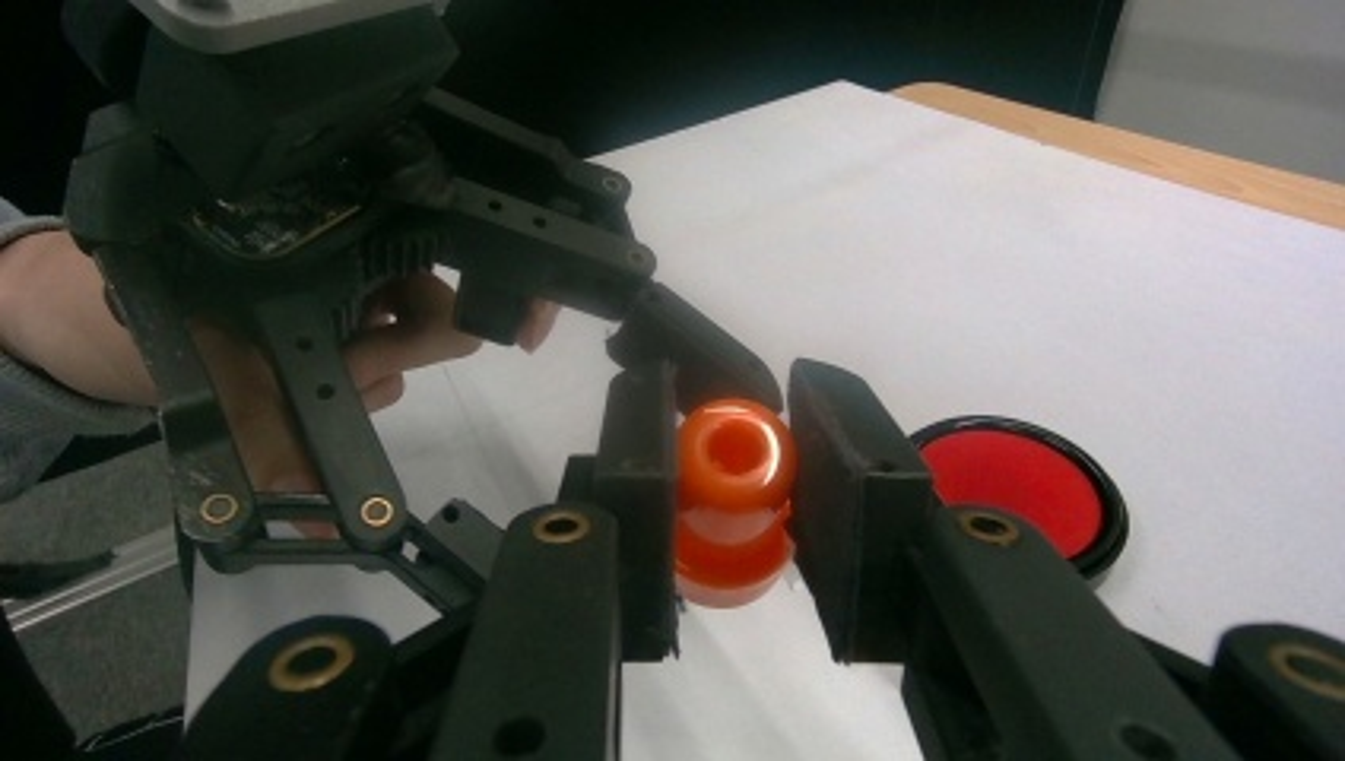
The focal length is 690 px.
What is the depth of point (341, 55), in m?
0.098
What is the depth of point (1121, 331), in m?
0.282
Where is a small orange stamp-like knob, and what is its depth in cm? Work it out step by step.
Location: (734, 442)
Endpoints: (732, 604), (739, 401)
Apparent size = sqrt((739 - 732)^2 + (604 - 401)^2) = 203 px
Actual size ≈ 2.8 cm
Depth = focal length * actual size / apparent size = 690 * 2.8 / 203 = 9.5 cm
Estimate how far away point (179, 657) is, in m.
1.018
